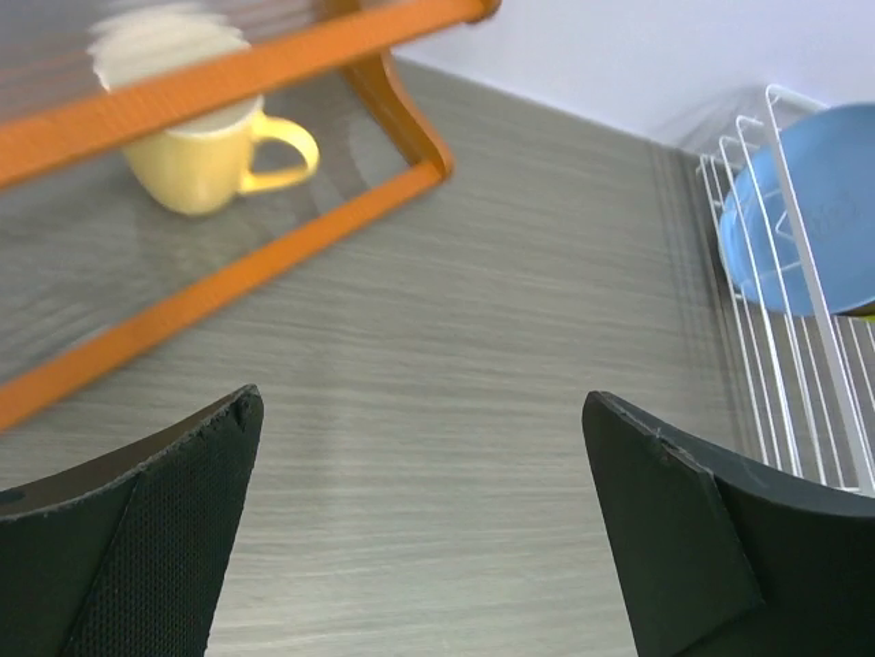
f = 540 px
- fingertip-to-orange wooden rack located at x=350, y=41 lateral offset: Left by 40 mm
- remaining gripper advance to the orange wooden rack located at x=350, y=41: 207 mm
